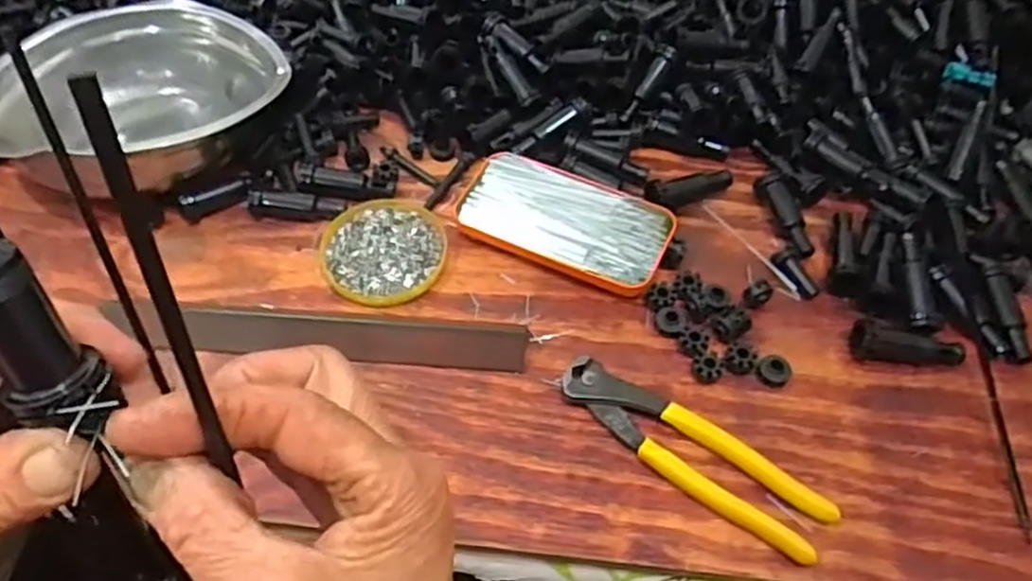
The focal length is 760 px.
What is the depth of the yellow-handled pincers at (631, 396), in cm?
43.7
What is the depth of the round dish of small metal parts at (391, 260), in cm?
52.0
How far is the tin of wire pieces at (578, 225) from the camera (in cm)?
52.8
